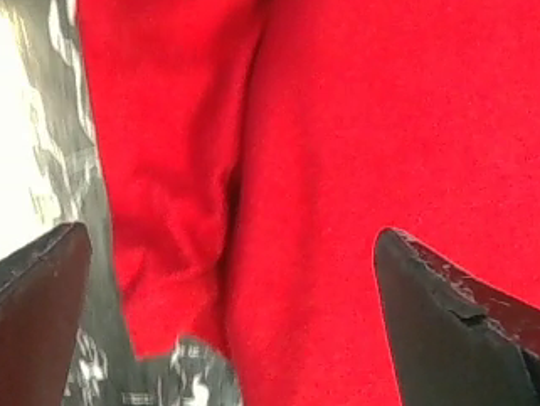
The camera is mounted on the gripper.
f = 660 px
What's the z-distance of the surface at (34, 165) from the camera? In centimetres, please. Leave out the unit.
28.5
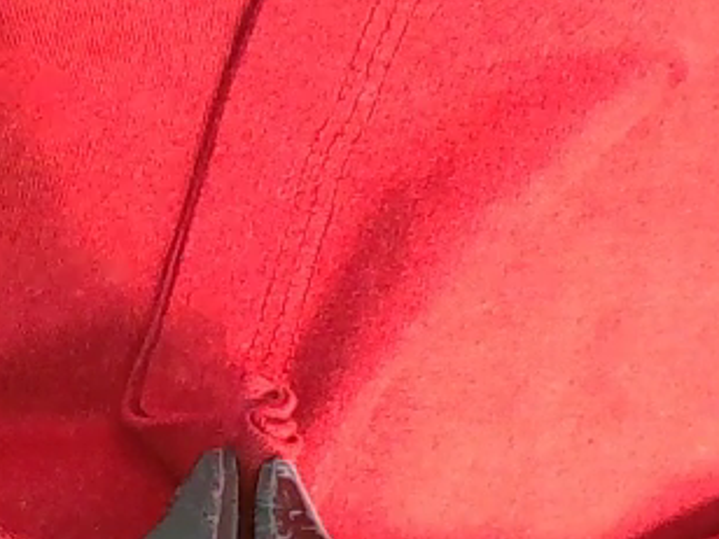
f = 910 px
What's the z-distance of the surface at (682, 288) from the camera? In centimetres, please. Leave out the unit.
21.5
